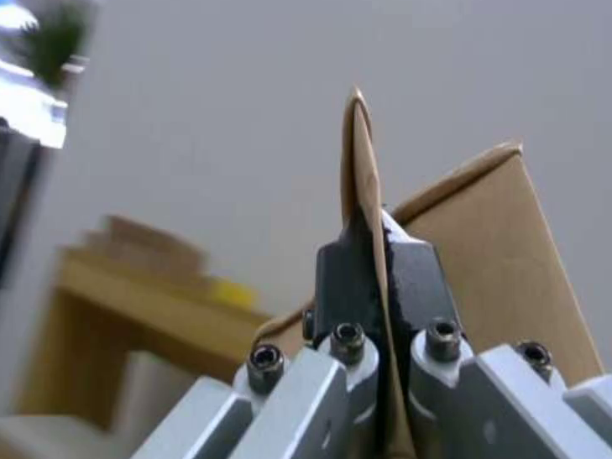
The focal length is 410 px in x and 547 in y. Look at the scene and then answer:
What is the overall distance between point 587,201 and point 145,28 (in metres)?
2.10

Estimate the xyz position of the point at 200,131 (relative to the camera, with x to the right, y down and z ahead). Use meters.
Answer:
(-0.470, -0.330, 1.875)

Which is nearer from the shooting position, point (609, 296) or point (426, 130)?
point (609, 296)

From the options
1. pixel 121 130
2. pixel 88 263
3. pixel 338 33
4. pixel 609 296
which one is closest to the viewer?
pixel 609 296

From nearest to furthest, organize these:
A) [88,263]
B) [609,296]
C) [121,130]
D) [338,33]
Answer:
1. [609,296]
2. [88,263]
3. [338,33]
4. [121,130]

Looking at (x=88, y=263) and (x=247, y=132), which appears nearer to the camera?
(x=88, y=263)

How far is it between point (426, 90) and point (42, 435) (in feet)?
4.51

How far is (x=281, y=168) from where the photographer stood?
5.378 feet

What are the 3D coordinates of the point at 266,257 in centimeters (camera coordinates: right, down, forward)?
(-14.7, 7.9, 157.6)

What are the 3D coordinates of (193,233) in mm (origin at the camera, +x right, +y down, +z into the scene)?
(-467, 13, 1753)

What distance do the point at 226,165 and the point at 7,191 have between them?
2.16m

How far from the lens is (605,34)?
1.21 m

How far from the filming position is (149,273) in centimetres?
118.9

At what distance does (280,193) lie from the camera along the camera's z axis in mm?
1612

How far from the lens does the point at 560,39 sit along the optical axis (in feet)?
4.17

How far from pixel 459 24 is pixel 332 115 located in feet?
1.71

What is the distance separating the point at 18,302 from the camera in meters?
2.15

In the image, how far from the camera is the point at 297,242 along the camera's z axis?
153.1 centimetres

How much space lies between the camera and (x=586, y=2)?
1.26 meters

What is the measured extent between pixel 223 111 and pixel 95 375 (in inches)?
36.95

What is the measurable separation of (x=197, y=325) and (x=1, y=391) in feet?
5.16

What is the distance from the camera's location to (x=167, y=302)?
113.8cm

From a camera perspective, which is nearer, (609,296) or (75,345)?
(609,296)
